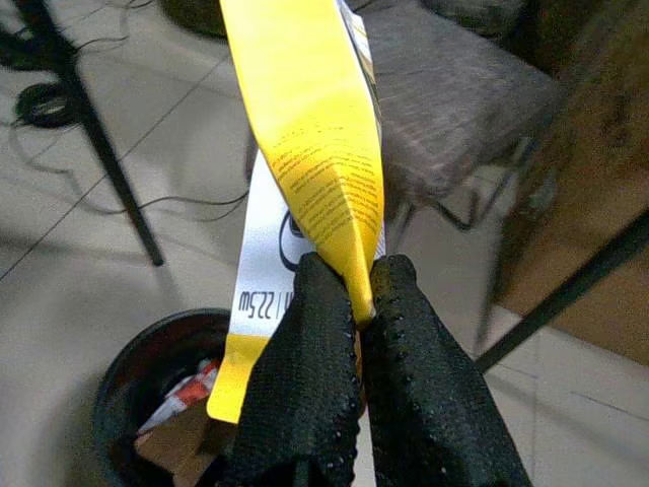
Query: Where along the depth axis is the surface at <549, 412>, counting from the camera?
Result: 79.7 centimeters
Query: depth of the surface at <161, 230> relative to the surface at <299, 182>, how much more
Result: 83.4 centimeters
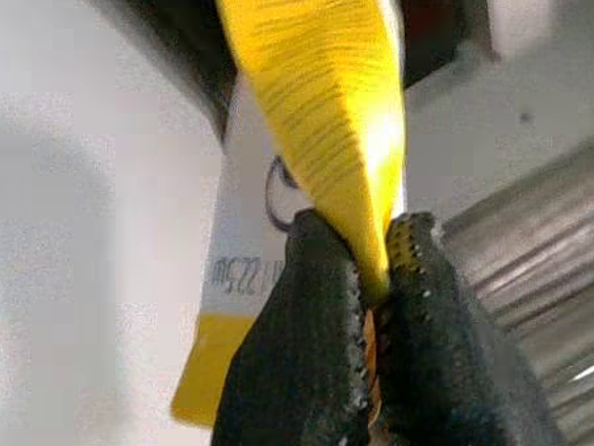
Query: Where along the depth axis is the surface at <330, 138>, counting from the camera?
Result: 9.5 centimeters
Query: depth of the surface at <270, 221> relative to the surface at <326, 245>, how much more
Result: 6.6 centimeters
